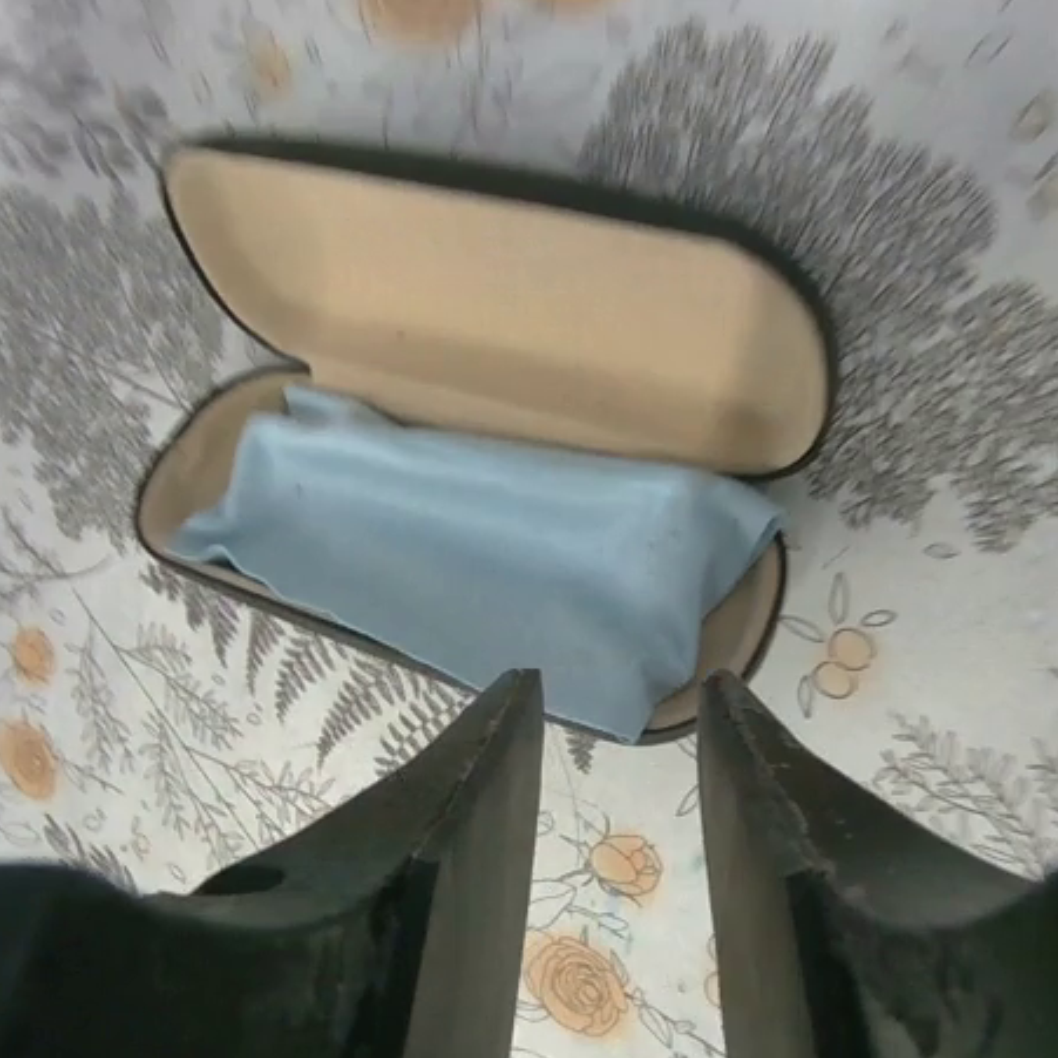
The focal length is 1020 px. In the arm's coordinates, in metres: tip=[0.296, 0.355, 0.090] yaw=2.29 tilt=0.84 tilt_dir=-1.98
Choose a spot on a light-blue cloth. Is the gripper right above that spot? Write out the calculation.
Light-blue cloth: pixel (498, 554)
Going straight down, the gripper lands at: (745, 622)
Gap right in the image ≈ -0.060 m
Gap up in the image ≈ 0.010 m
Image right, in the arm's axes = (cos(yaw), sin(yaw)) = (cos(2.29), sin(2.29)) = (-0.659, 0.752)
Image up, in the arm's axes = (-sin(yaw), cos(yaw)) = (-0.752, -0.659)
Move = gap right × image right + gap up × image up = -0.060 × (-0.659, 0.752) + 0.010 × (-0.752, -0.659) = (0.032, -0.052) m
New position = tip + move = (0.296, 0.355) + (0.032, -0.052) = (0.328, 0.303) m
Length of the move = √(0.032² + (-0.052)²) = 0.061 m
Lined up (within 0.02 m)? 0.061 ≥ 0.02, so no
